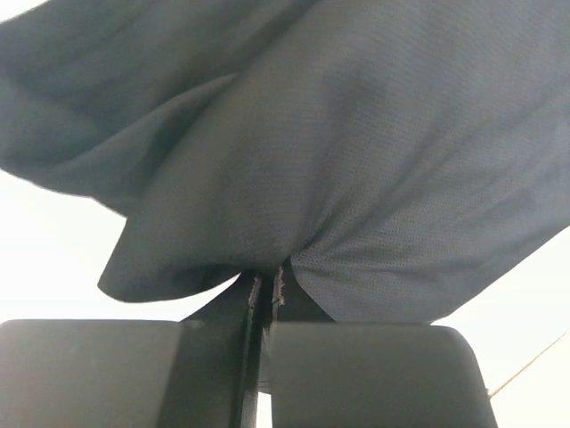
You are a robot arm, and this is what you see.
The camera sees the black cloth at (x=356, y=161) at a depth of 13.0 centimetres.
Measured point to point, the point at (x=167, y=208) and the black cloth at (x=356, y=161) are 6.9 centimetres apart.
Seen from the camera, the point at (x=197, y=85) lies at a depth of 10.9 centimetres.
Of the point at (x=146, y=50) and the point at (x=403, y=314), the one nearer the lens is the point at (x=146, y=50).
Looking through the camera, the point at (x=498, y=376) is about 35.4 centimetres away.
